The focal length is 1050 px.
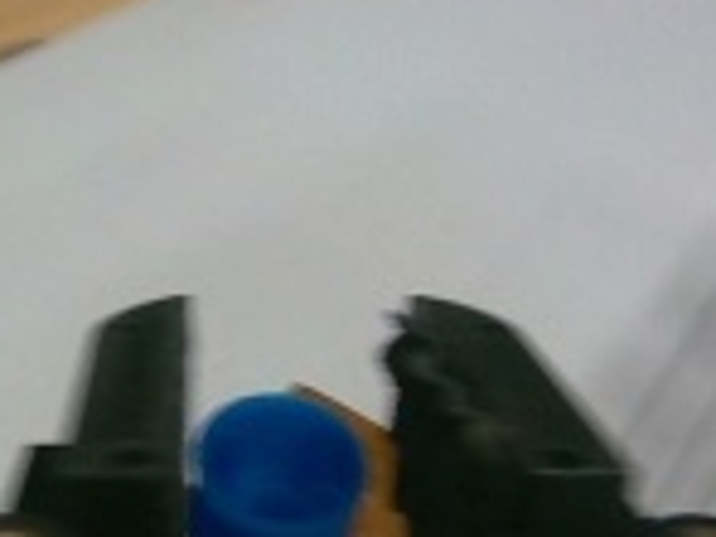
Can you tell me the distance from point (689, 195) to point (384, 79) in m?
0.115

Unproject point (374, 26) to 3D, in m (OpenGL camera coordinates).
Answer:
(0.005, 0.097, -0.438)

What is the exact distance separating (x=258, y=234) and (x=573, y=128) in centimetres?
13.4

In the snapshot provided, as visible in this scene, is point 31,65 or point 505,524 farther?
point 31,65

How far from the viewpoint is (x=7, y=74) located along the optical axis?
373 millimetres

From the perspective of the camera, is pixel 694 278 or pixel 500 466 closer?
pixel 500 466

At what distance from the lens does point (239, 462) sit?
0.287 ft

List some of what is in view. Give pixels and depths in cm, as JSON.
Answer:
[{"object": "blue-capped tube", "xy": [273, 495], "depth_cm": 8.7}]

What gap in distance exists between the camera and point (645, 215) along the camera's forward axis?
0.360 meters

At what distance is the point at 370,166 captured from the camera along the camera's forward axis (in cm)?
36.0

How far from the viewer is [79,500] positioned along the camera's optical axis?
0.073m

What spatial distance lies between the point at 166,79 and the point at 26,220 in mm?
96

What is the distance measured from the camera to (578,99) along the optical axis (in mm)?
413

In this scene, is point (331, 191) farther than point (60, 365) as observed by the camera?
Yes

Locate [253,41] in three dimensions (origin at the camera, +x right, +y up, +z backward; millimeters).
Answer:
(-42, 88, -416)

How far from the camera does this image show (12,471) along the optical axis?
0.779ft

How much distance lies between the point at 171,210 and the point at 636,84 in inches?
7.78

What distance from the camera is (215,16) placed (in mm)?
426
